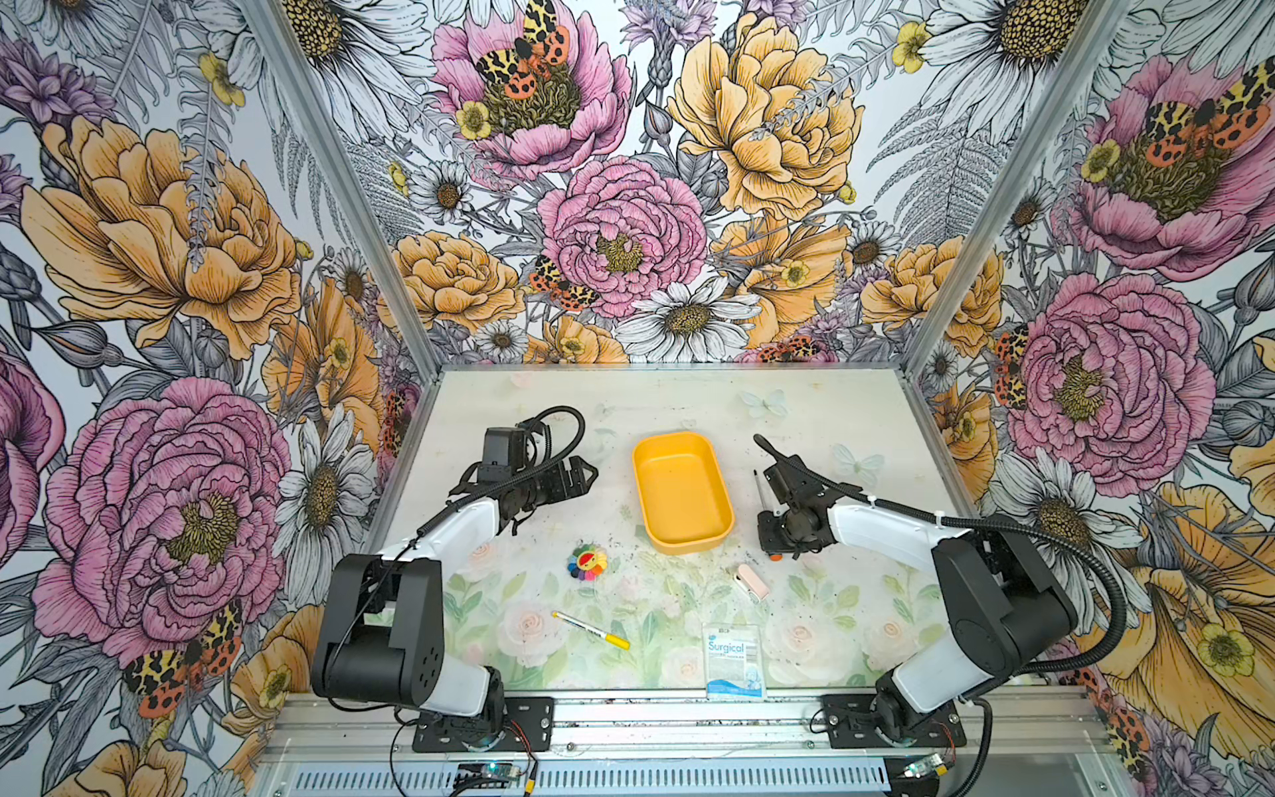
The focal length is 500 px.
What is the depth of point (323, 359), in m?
0.87
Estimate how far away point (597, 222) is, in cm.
99.1
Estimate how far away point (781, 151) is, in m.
0.90
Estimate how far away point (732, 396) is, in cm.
118.4
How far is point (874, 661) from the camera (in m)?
0.82
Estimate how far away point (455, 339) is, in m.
1.22
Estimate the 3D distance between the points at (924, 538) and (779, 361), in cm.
80.7
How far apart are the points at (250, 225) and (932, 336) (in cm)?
131.4
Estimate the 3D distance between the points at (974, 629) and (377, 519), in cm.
103.1
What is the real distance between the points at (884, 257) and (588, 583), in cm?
88.1
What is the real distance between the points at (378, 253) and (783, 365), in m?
0.95
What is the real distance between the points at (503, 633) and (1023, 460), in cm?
96.4
